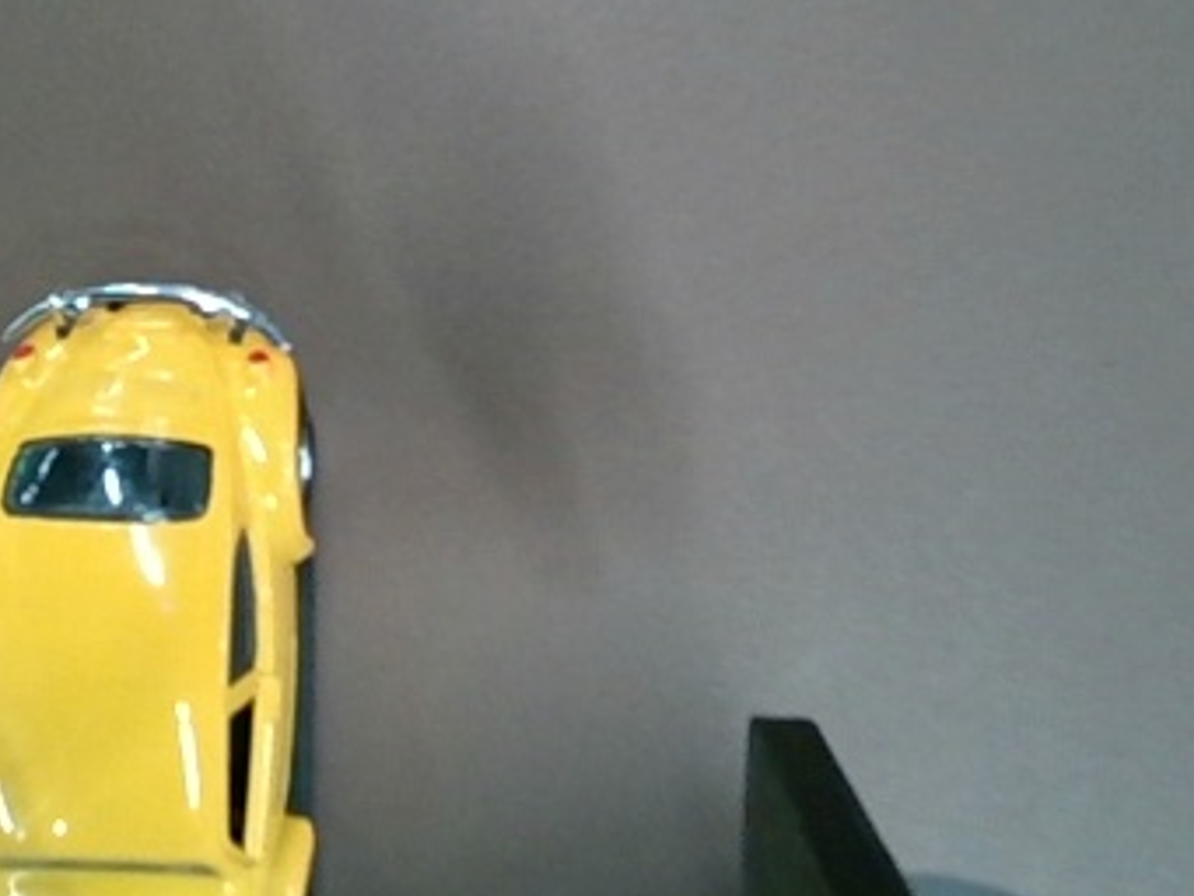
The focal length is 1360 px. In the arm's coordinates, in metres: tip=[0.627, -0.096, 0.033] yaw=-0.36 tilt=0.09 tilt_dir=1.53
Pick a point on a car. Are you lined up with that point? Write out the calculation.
Car: at (141, 467)
Where the gripper would land: (384, 643)
Error right in the image ≈ -0.027 m
Error up in the image ≈ 0.034 m
Image right, in the arm's axes = (cos(yaw), sin(yaw)) = (cos(-0.36), sin(-0.36)) = (0.936, -0.352)
Image up, in the arm's axes = (-sin(yaw), cos(yaw)) = (0.352, 0.936)
Move = error right * image right + error up * image up = -0.027 * (0.936, -0.352) + 0.034 * (0.352, 0.936) = (-0.013, 0.041) m
New position = tip + move = (0.627, -0.096) + (-0.013, 0.041) = (0.614, -0.055) m
Distance to move = sqrt((-0.013)^2 + 0.041^2) = 0.043 m
Lined up (within 0.02 m)? 0.043 >= 0.02, so no
